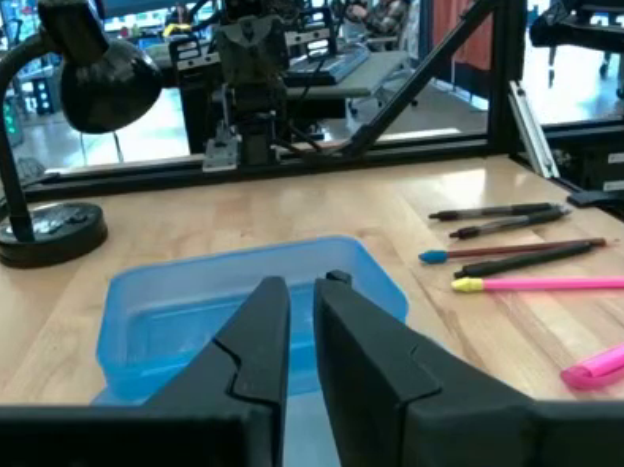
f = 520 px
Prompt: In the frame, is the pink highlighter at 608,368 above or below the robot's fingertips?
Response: below

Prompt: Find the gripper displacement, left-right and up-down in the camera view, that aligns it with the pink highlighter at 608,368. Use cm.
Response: right: 22 centimetres / down: 15 centimetres

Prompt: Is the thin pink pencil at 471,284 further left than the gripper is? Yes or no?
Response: no

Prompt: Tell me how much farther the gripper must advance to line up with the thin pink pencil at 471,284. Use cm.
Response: 28 centimetres

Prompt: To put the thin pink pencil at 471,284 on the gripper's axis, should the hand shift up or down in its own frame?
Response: down

